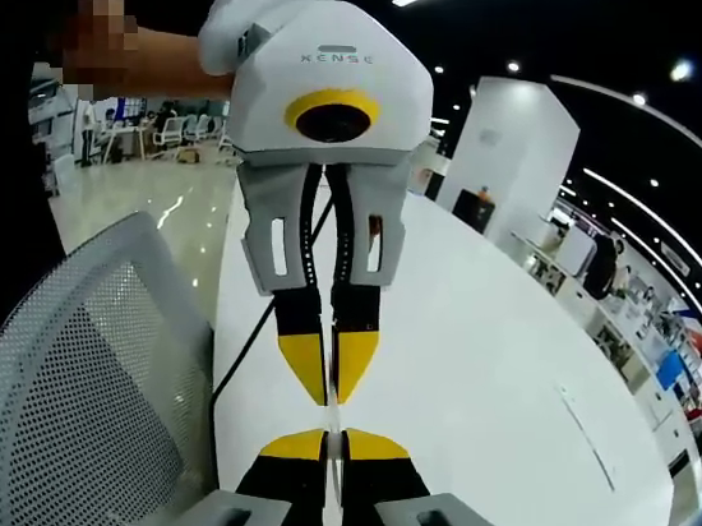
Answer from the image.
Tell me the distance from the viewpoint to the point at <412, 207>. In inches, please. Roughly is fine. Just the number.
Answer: 51
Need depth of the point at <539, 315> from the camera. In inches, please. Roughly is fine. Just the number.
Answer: 27
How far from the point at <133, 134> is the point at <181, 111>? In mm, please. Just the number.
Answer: 1041
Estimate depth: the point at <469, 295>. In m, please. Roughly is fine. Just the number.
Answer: 0.60
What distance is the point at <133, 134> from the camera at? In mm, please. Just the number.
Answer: 3427
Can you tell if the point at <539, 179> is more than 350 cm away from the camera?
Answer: no
